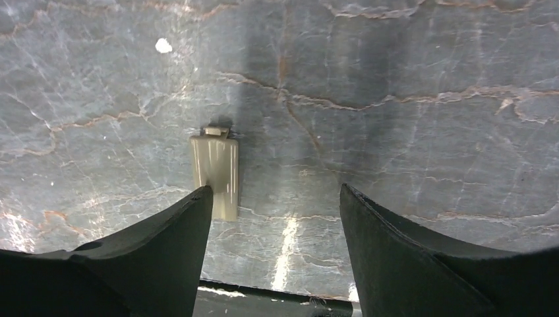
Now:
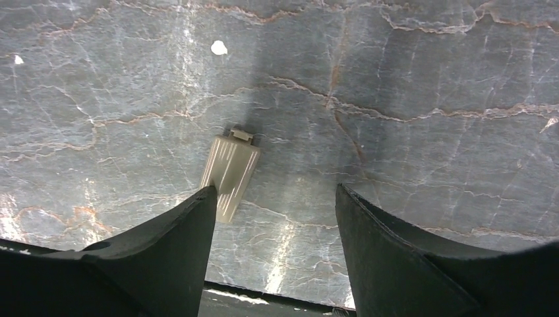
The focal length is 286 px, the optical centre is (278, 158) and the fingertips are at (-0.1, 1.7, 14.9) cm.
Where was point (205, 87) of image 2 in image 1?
[155, 86]
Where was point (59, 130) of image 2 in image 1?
[17, 136]
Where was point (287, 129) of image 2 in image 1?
[242, 124]
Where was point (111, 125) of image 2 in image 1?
[68, 129]
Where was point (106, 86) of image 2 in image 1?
[57, 90]
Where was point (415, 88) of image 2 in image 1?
[365, 75]
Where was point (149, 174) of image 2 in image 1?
[113, 175]
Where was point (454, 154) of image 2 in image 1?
[412, 141]
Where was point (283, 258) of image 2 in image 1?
[254, 251]
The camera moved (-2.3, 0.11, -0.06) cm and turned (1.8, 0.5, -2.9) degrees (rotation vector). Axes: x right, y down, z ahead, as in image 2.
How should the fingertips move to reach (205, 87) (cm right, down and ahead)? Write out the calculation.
In image 1: (155, 86)
Lens distortion: small
With the camera's turn undone = (155, 86) rotated by (-1.8, -0.5, 2.9) degrees = (157, 89)
Shift in x = 157 - 205 = -48 px
Pixels from centre = 157 - 278 = -121 px
Depth = (focal length × move right - pixels from centre × move ahead) / shift = (286 × (-2.3) - (-121) × (-0.06)) / (-48) = (-657.8 - 7.26) / (-48) = -665.06 / (-48) = 13.9 cm
Right of the camera = (x - centre x) × depth / focal length = (205 - 278) × 13.9 / 286 = -3.5 cm
Down from the camera = (y - centre y) × depth / focal length = (87 - 158) × 13.9 / 286 = -3.5 cm
From the fingertips = (right, down, depth) - fingertips = (-3.5, -3.5, 13.9) - (-0.1, 1.7, 14.9) = (-3.4, -5.2, -1.0) cm
Between the fingers? no
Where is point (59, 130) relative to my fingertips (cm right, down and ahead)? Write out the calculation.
In image 1: (17, 136)
Lens distortion: small
With the camera's turn undone = (17, 136) rotated by (-1.8, -0.5, 2.9) degrees = (14, 132)
Shift in x = 14 - 59 = -45 px
Pixels from centre = 14 - 278 = -264 px
Depth = (focal length × move right - pixels from centre × move ahead) / shift = (286 × (-2.3) - (-264) × (-0.06)) / (-45) = (-657.8 - 15.84) / (-45) = -673.64 / (-45) = 15.0 cm
Right of the camera = (x - centre x) × depth / focal length = (59 - 278) × 15.0 / 286 = -11.5 cm
Down from the camera = (y - centre y) × depth / focal length = (130 - 158) × 15.0 / 286 = -1.5 cm
From the fingertips = (right, down, depth) - fingertips = (-11.5, -1.5, 15.0) - (-0.1, 1.7, 14.9) = (-11.4, -3.2, 0.1) cm
Between the fingers? no
